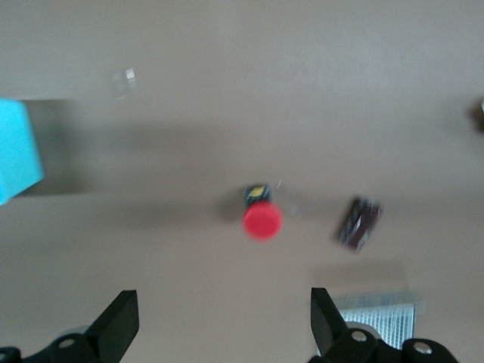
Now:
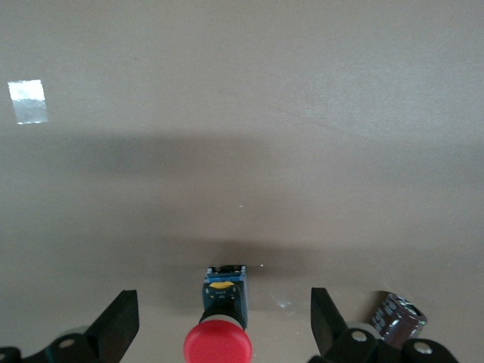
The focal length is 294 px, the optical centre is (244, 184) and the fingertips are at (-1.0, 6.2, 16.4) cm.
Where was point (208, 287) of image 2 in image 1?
[248, 196]
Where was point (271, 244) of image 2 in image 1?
[285, 167]
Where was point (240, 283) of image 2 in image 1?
[268, 190]
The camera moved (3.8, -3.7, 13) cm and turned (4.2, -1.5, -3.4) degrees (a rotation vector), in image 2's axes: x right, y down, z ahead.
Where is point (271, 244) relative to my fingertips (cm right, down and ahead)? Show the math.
Same point in image 1: (285, 167)
Lens distortion: small
With the camera's turn undone = (285, 167) rotated by (-4.2, 1.5, 3.4) degrees = (293, 191)
Parallax in y = 191 - 244 = -53 px
Pixels from centre = 191 - 184 = 7 px
Depth = (focal length * move down - pixels from centre * move ahead) / parallax = (294 * (-3.7) - 7 * 13) / (-53) = (-1087.8 - 91) / (-53) = -1178.8 / (-53) = 22.2 cm
Right of the camera = (x - centre x) * depth / focal length = (271 - 244) * 22.2 / 294 = 2.0 cm
Down from the camera = (y - centre y) * depth / focal length = (244 - 184) * 22.2 / 294 = 4.5 cm
Offset = (right, down, depth) - fingertips = (2.0, 4.5, 22.2) - (-1.0, 6.2, 16.4) = (3.0, -1.7, 5.8) cm
Would closing now pinch that exact spot? no
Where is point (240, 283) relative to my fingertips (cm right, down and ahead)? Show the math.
Same point in image 1: (268, 190)
Lens distortion: small
With the camera's turn undone = (268, 190) rotated by (-4.2, 1.5, 3.4) degrees = (275, 213)
Parallax in y = 213 - 283 = -70 px
Pixels from centre = 213 - 184 = 29 px
Depth = (focal length * move down - pixels from centre * move ahead) / parallax = (294 * (-3.7) - 29 * 13) / (-70) = (-1087.8 - 377) / (-70) = -1464.8 / (-70) = 20.9 cm
Right of the camera = (x - centre x) * depth / focal length = (240 - 244) * 20.9 / 294 = -0.3 cm
Down from the camera = (y - centre y) * depth / focal length = (283 - 184) * 20.9 / 294 = 7.0 cm
Offset = (right, down, depth) - fingertips = (-0.3, 7.0, 20.9) - (-1.0, 6.2, 16.4) = (0.7, 0.8, 4.5) cm
Would closing now pinch that exact spot? no
